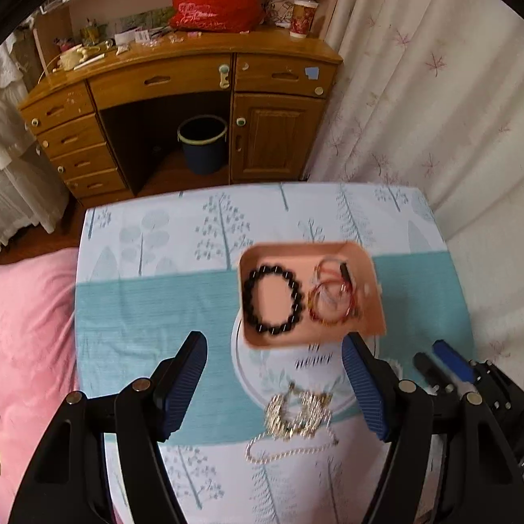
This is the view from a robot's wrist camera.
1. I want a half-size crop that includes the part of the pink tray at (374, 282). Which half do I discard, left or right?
Left
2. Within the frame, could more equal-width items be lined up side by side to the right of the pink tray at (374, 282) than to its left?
No
